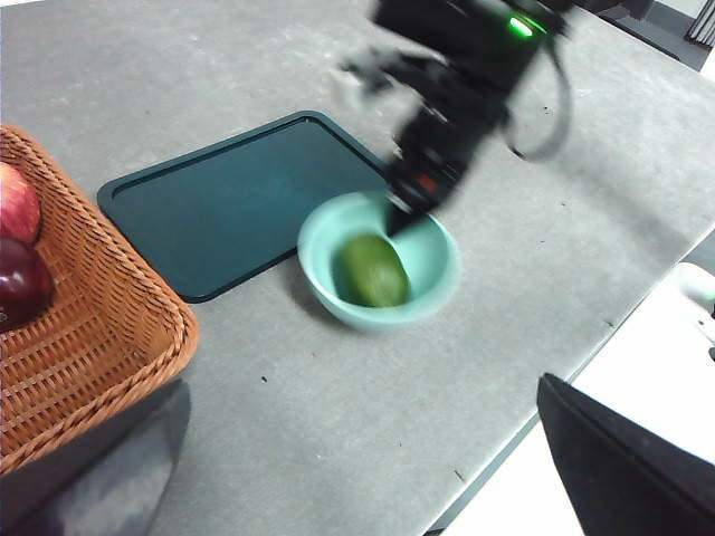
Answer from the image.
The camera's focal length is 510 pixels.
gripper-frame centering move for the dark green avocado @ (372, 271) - 0.2 inches to the right, 2.9 inches down.
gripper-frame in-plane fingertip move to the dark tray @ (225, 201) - 5.3 inches to the left, 1.5 inches down.
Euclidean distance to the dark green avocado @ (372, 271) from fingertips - 11.1 inches.
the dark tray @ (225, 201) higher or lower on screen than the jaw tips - Higher.
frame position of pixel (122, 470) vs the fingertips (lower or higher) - Lower.
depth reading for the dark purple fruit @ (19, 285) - 13.4 inches.
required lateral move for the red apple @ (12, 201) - Left.
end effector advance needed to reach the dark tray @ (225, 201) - 14.7 inches.
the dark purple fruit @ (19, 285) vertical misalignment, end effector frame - 2.3 inches down.
